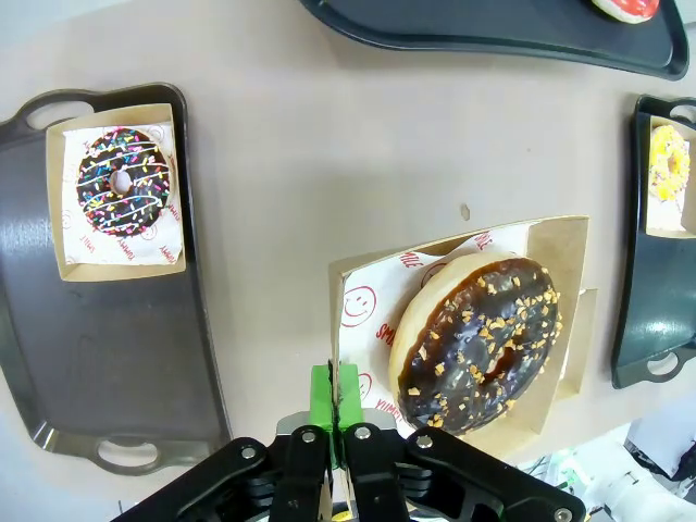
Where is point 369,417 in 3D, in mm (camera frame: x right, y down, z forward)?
(7, 48, 119)

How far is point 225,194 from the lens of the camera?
340 mm

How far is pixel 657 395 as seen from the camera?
0.491 metres

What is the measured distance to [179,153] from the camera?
30.1 centimetres

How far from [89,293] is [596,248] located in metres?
0.565

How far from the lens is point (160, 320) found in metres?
0.356

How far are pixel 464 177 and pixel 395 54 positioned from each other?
13.6 centimetres

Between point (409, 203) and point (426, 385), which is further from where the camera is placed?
point (409, 203)

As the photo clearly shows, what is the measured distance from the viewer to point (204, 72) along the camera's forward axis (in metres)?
0.311

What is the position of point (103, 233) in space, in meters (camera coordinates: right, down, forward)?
(-0.214, -0.029, 0.299)

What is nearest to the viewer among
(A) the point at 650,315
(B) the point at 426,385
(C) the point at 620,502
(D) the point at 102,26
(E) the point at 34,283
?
(B) the point at 426,385

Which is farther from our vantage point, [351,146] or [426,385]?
[351,146]

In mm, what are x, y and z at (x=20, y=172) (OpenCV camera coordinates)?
(-343, -98, 301)

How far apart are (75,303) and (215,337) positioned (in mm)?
159

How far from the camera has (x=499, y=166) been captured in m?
0.367

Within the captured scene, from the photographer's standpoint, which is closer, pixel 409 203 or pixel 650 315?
pixel 409 203

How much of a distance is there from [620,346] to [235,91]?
0.539 meters

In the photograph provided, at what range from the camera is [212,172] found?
0.334 metres

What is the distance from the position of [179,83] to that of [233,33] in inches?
2.63

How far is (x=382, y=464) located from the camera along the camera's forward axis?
0.281 feet

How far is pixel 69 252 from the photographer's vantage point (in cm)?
30.0

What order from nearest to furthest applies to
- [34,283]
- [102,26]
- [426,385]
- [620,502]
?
[426,385] < [102,26] < [34,283] < [620,502]

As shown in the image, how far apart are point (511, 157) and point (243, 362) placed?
34.3cm
